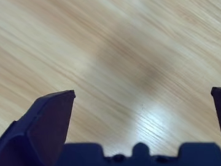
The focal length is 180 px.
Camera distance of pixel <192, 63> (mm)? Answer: About 289 mm.
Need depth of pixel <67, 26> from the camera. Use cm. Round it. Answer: Roughly 31 cm.
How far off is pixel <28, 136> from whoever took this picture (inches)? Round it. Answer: Looks like 3 in.
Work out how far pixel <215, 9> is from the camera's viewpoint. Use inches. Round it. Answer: 11 in from the camera.
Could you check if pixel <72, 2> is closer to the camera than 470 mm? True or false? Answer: True
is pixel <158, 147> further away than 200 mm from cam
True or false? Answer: True
